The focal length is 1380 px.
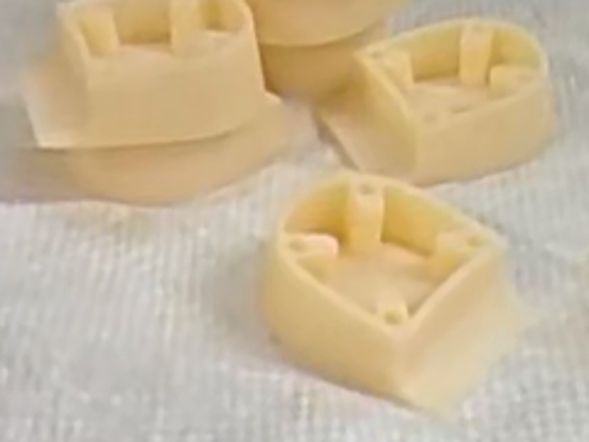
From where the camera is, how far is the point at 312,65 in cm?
40.2

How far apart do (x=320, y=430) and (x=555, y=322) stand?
0.227ft

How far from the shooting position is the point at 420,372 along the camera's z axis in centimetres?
30.7

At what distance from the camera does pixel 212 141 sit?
0.361m

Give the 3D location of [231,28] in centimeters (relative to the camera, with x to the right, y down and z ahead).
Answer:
(-1.6, -5.1, 36.8)

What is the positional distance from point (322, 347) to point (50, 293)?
0.227 feet

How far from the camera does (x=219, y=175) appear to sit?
37.1 cm

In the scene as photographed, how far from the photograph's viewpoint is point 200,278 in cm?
34.4

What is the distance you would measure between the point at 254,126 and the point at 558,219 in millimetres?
85

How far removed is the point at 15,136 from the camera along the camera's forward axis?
382mm

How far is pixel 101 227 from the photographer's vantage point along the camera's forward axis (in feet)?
1.177

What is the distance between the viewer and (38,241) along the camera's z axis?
354 millimetres

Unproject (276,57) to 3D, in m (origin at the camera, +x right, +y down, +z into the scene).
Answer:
(-0.005, -0.046, 0.396)

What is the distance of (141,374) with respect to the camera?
31.3cm

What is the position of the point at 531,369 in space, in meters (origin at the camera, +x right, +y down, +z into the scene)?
(0.054, 0.034, 0.314)
